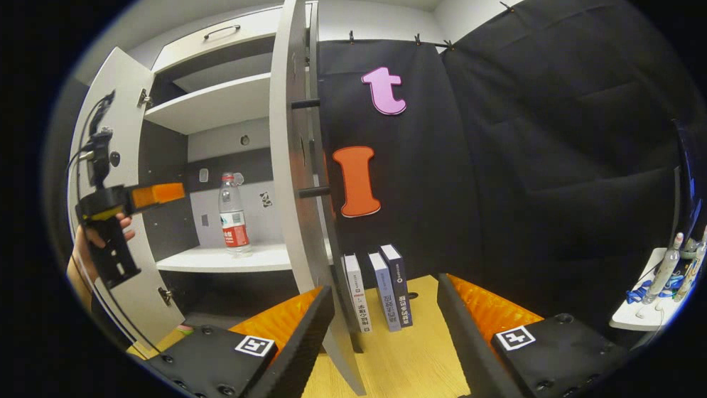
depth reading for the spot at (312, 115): 419 millimeters.
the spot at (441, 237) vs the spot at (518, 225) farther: The spot at (441, 237).
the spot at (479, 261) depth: 1042 millimeters.
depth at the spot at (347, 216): 1021 millimeters.
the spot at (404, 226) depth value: 1035 millimeters.
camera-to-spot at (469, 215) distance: 1037 millimeters.
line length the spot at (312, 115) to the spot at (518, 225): 938 millimeters.
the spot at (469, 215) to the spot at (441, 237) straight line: 190 millimeters.
